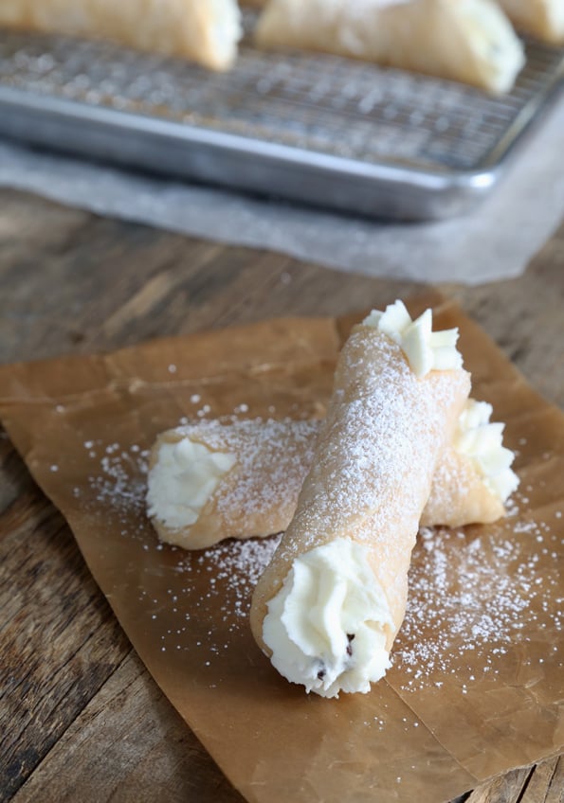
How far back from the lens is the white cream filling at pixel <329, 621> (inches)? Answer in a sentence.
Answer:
It's roughly 15.8 inches from the lens.
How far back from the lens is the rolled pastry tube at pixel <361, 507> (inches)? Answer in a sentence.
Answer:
It's roughly 16.4 inches from the lens.
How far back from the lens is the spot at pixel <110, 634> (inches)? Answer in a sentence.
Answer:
It's roughly 17.6 inches from the lens.
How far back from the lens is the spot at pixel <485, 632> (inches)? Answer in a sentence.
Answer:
It's roughly 17.5 inches from the lens.
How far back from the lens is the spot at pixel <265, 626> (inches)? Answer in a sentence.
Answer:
It's roughly 16.2 inches from the lens.
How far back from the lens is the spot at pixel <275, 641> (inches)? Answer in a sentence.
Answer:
It's roughly 16.2 inches from the lens.
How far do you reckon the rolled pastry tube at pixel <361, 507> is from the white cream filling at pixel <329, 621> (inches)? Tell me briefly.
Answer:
Estimated: 1.3 inches.
